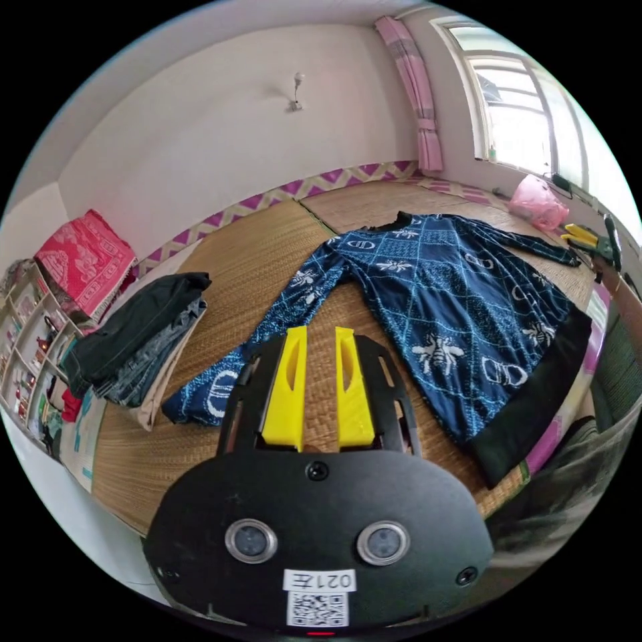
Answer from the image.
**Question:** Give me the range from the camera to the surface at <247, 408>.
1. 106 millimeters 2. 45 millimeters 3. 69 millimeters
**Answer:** 3

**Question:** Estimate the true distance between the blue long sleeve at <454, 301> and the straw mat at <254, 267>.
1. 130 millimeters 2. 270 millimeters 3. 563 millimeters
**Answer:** 3

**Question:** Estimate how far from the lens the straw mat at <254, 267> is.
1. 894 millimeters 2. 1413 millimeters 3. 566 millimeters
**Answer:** 3

